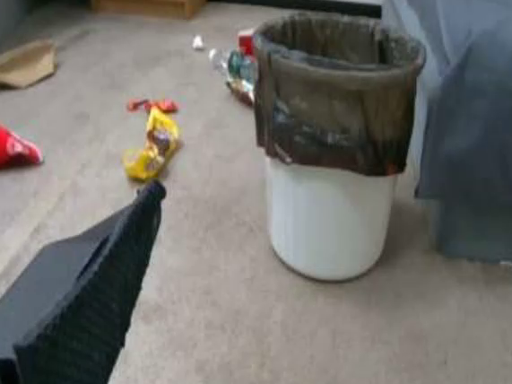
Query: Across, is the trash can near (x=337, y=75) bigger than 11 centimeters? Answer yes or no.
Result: Yes.
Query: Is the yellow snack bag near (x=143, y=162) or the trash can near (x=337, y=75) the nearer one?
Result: The trash can.
